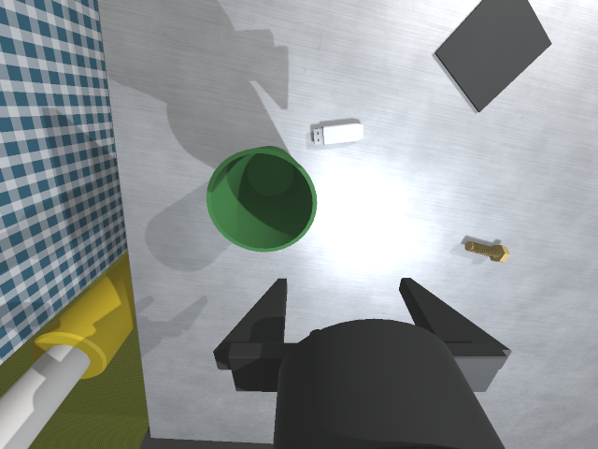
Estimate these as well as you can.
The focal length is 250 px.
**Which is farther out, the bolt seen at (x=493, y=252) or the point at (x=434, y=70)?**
the bolt seen at (x=493, y=252)

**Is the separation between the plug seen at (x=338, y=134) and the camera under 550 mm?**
yep

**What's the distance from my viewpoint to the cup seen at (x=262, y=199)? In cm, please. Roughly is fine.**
25 cm

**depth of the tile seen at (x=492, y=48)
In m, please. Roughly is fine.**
0.21 m

